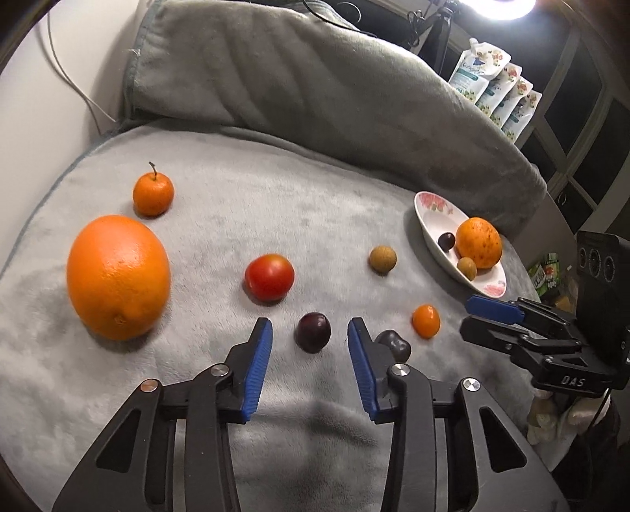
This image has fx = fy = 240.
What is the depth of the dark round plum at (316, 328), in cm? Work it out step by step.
Actual size ≈ 2.5 cm
Endpoints: (299, 346), (327, 318)
Size in pixels = √((327 − 299)² + (346 − 318)²) = 40 px
Depth = focal length × actual size ÷ size in pixels = 240 × 2.5 ÷ 40 = 15.0 cm
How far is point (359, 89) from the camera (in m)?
0.241
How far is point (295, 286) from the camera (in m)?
0.176
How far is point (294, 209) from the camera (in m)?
0.231
